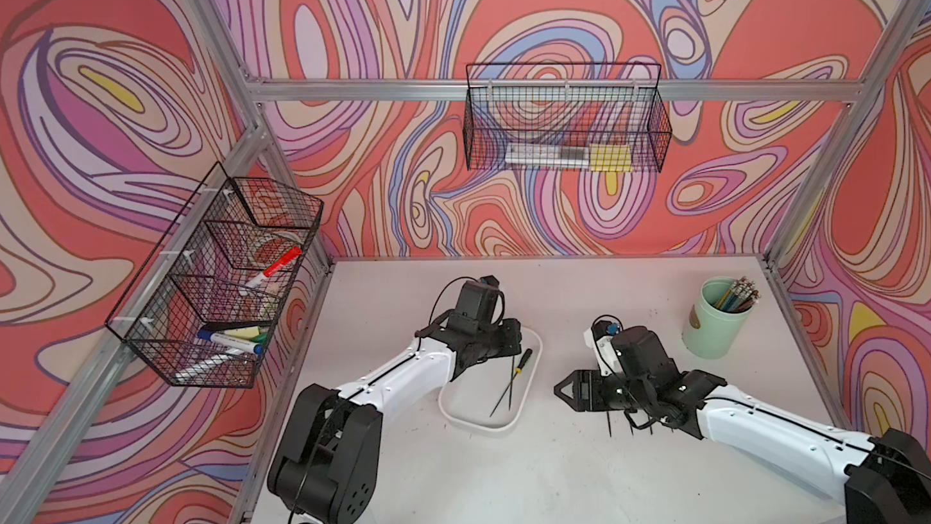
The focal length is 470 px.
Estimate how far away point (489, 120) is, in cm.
99.1
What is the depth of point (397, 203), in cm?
114.0
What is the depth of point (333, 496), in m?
0.463
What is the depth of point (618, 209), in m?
1.165
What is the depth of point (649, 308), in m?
1.124
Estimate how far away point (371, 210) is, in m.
1.156
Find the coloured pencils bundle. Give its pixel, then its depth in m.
(740, 295), 0.917 m
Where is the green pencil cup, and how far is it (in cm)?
(710, 331), 98.9 cm
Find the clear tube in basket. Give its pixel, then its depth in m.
(571, 157), 0.835 m
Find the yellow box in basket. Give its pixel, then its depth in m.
(601, 153), 0.927 m
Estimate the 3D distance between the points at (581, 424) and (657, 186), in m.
0.586
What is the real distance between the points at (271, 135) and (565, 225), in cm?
68.2
